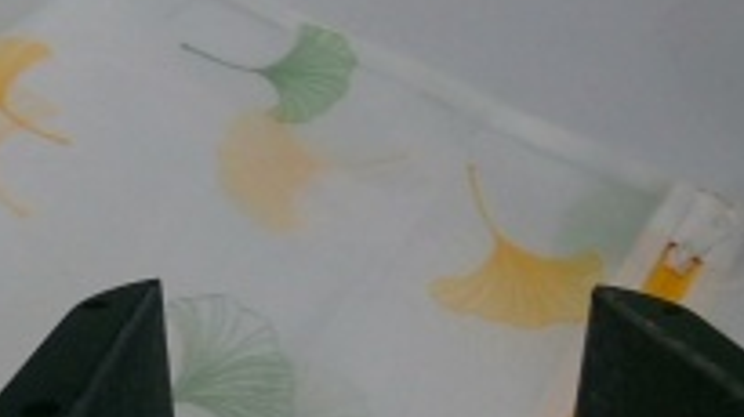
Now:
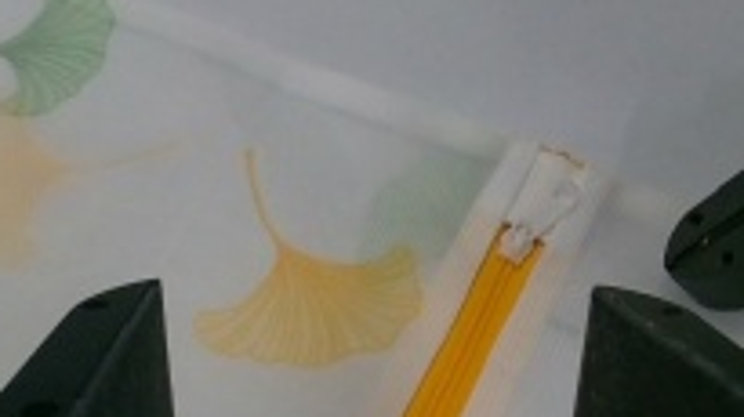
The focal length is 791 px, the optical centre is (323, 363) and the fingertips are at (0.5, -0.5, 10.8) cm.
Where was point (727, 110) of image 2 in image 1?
out of view
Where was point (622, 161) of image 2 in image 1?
out of view
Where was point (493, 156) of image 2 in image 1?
[659, 192]
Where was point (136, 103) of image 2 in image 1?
[374, 122]
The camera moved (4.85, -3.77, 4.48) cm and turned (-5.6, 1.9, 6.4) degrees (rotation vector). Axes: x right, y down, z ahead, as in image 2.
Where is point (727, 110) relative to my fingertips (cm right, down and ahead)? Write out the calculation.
Same point in image 1: out of view, so can't triangulate
Depth ≈ 22.4 cm
Right of the camera ≈ 11.6 cm
Down from the camera ≈ -7.2 cm
From the fingertips = (right, down, depth) - fingertips = (11.6, -7.2, 22.4) - (0.5, -0.5, 10.8) = (11.1, -6.7, 11.6) cm
Between the fingers? no
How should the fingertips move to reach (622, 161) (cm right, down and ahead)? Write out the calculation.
Same point in image 1: out of view, so can't triangulate
Depth ≈ 21.3 cm
Right of the camera = (x - centre x) × depth / focal length = (622 - 323) × 21.3 / 791 = 8.1 cm
Down from the camera = (y - centre y) × depth / focal length = (161 - 363) × 21.3 / 791 = -5.4 cm
From the fingertips = (right, down, depth) - fingertips = (8.1, -5.4, 21.3) - (0.5, -0.5, 10.8) = (7.6, -4.9, 10.5) cm
Between the fingers? no
